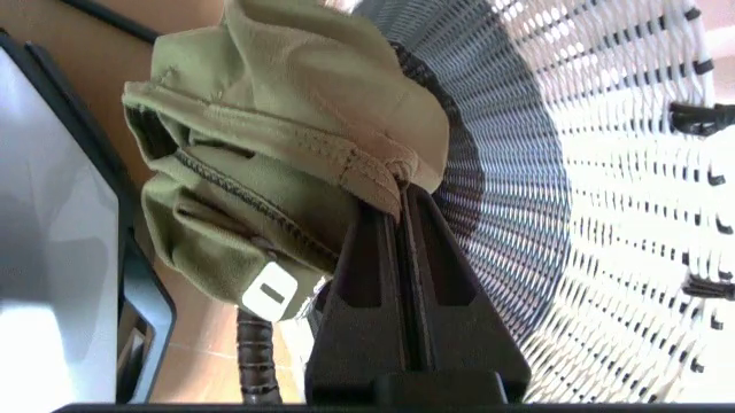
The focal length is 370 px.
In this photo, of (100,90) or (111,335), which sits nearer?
(111,335)

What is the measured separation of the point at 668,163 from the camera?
28.4 cm

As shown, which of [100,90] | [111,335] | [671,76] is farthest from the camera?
[100,90]

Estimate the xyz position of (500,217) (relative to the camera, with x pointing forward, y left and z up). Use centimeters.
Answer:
(50.1, -18.0, -1.3)

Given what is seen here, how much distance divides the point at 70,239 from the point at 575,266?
50.1cm

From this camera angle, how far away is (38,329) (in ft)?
1.100

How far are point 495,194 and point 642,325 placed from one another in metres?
0.226

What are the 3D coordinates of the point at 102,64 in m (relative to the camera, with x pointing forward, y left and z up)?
(0.486, 0.349, 0.190)

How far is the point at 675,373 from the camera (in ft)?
0.991

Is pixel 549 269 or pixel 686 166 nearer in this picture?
pixel 686 166

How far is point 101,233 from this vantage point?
0.347m

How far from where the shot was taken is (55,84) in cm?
31.9

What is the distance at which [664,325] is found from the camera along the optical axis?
0.314 metres

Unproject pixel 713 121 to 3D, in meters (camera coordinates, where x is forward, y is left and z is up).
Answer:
(0.245, -0.231, 0.058)

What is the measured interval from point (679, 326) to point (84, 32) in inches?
28.34

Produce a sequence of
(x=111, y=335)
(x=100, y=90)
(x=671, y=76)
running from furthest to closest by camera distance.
(x=100, y=90)
(x=111, y=335)
(x=671, y=76)

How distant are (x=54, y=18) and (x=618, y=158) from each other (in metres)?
0.658

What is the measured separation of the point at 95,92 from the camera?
1.611ft

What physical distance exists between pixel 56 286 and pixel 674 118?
532mm

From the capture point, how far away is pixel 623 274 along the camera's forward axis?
348 millimetres

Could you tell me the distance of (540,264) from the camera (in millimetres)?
442

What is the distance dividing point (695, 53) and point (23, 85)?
50.4 centimetres
